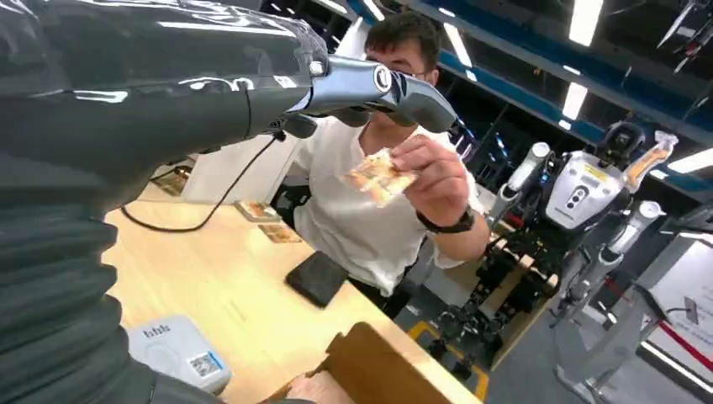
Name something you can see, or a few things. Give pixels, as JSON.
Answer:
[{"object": "card", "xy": [380, 177]}]

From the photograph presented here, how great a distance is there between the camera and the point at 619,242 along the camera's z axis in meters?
1.708
